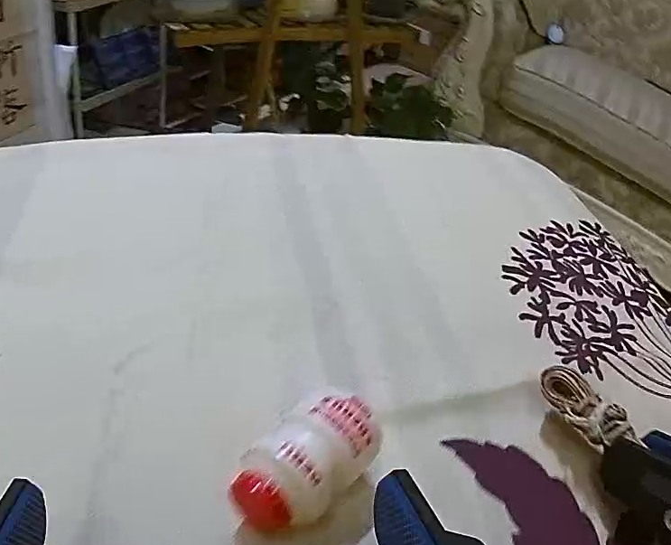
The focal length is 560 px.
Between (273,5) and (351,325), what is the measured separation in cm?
95.4

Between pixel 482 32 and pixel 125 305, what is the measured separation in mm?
1445

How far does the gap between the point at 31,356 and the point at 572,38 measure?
2.050m

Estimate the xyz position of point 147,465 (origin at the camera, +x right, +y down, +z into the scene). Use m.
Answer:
(-0.052, 0.054, 0.143)

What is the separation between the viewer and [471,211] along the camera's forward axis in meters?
0.283

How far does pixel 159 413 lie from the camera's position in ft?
0.516

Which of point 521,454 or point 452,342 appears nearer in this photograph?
point 521,454

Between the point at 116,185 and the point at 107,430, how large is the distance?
0.469ft

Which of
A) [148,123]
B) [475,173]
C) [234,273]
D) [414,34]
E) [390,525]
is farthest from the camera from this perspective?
[148,123]

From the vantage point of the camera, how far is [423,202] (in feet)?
0.920

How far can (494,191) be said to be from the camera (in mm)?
306

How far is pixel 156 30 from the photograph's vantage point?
121.9cm

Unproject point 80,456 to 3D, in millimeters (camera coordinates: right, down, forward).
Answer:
(-72, 52, 140)

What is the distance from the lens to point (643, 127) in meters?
1.228

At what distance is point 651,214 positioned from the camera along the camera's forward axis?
1.325 metres

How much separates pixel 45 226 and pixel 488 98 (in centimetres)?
144.8

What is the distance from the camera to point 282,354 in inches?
7.31

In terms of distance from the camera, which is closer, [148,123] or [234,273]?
[234,273]

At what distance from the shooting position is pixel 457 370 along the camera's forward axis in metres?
0.193

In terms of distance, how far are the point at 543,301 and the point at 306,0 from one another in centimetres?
98.9

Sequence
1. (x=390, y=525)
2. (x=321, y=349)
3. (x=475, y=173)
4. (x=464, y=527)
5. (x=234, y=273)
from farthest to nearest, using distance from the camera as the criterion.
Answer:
(x=475, y=173) > (x=234, y=273) > (x=321, y=349) > (x=464, y=527) > (x=390, y=525)

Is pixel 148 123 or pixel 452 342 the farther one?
pixel 148 123

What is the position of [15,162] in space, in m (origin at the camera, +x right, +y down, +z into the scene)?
(-0.169, -0.065, 0.261)
